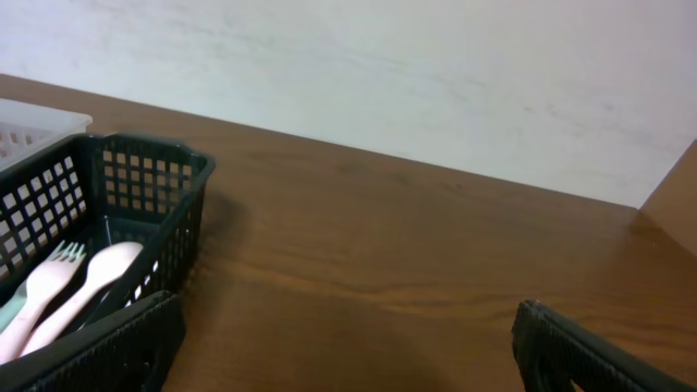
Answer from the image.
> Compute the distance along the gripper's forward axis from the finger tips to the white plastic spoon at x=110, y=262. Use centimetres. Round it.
16 centimetres or so.
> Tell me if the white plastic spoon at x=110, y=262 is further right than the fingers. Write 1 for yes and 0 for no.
0
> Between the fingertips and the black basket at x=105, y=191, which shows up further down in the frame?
The fingertips are further down in the frame.
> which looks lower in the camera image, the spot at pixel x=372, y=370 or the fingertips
In the camera image, the spot at pixel x=372, y=370 appears lower than the fingertips.
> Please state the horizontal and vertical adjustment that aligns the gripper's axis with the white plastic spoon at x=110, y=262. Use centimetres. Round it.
Move 19 centimetres to the left and 10 centimetres down.
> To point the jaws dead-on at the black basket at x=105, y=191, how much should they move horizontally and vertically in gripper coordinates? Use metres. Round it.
The sideways and vertical offset from the gripper's axis to the black basket at x=105, y=191 is 0.23 metres to the left and 0.06 metres down.
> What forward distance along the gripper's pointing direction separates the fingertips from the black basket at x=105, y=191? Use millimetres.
230 millimetres along the approach axis.
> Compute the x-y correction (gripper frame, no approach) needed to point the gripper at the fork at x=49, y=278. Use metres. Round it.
To line the gripper up with the fork at x=49, y=278 in its own frame, it should move 0.22 metres to the left and 0.09 metres down.
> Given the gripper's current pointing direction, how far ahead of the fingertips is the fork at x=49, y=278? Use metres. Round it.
Roughly 0.14 metres.
